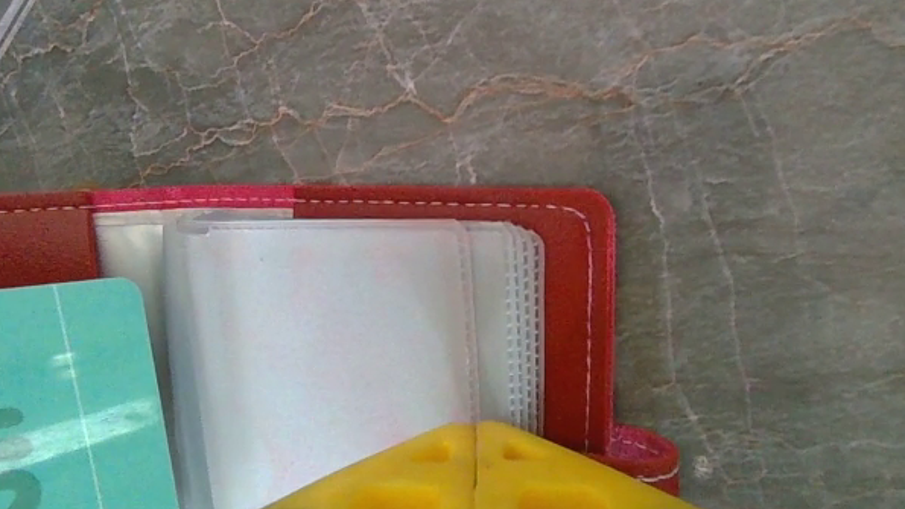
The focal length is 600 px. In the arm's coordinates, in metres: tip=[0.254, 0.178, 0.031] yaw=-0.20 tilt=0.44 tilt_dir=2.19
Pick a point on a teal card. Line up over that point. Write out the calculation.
Teal card: at (63, 433)
Where the gripper would land: (495, 430)
Gap right in the image ≈ -0.067 m
Gap up in the image ≈ 0.001 m
Image right, in the arm's axes = (cos(yaw), sin(yaw)) = (cos(-0.20), sin(-0.20)) = (0.980, -0.199)
Image up, in the arm's axes = (-sin(yaw), cos(yaw)) = (0.199, 0.980)
Move = gap right × image right + gap up × image up = -0.067 × (0.980, -0.199) + 0.001 × (0.199, 0.980) = (-0.065, 0.014) m
New position = tip + move = (0.254, 0.178) + (-0.065, 0.014) = (0.189, 0.192) m
Length of the move = √((-0.065)² + 0.014²) = 0.066 m
Lined up before moving (within 0.02 m)? 0.066 ≥ 0.02, so no
